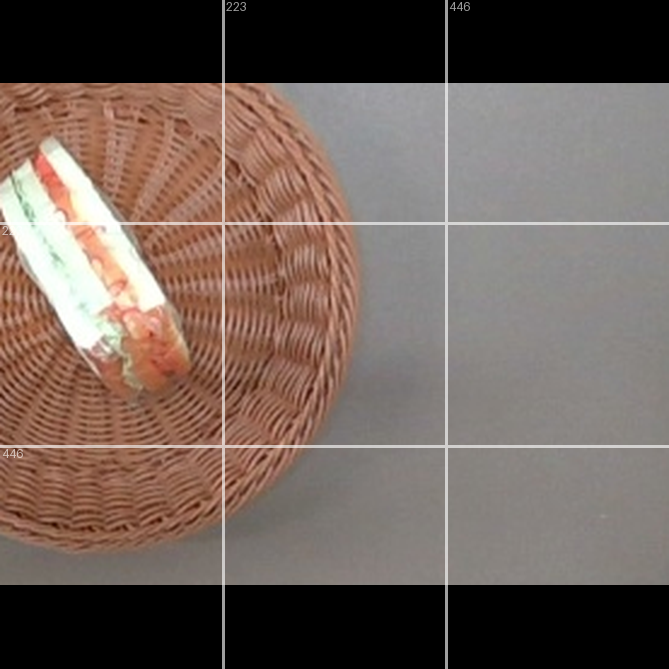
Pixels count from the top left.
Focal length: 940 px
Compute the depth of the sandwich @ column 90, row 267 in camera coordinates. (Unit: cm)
The camera is 45.5 cm from the sandwich @ column 90, row 267.
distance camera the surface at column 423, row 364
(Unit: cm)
That's 59.2 cm.
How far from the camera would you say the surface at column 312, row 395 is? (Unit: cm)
Roughly 53.4 cm.
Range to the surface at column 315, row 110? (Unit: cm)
Estimated at 56.0 cm.
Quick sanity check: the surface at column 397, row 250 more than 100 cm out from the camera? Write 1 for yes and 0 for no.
0
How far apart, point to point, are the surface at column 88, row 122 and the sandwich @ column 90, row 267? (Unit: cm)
roughly 11.8 cm
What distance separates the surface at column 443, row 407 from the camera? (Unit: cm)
The camera is 59.8 cm from the surface at column 443, row 407.
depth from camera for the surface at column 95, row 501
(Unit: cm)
About 54.6 cm from the camera.
